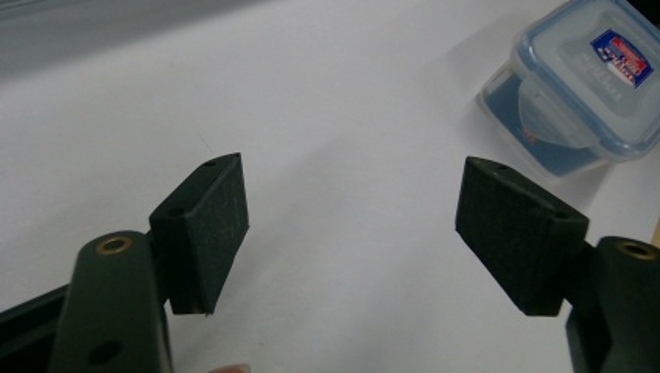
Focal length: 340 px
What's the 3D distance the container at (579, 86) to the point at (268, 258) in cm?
19.8 cm
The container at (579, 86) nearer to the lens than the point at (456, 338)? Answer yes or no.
No
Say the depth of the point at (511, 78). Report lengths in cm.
20.9 cm
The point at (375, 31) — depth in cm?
22.9 cm
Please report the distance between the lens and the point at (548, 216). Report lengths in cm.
7.3 cm
